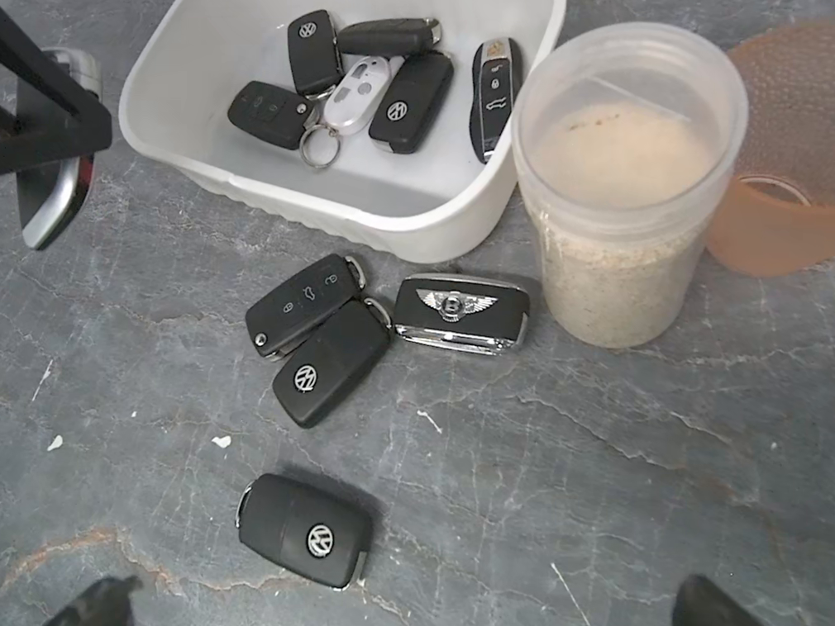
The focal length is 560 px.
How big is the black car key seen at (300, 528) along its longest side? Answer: 6.7 centimetres
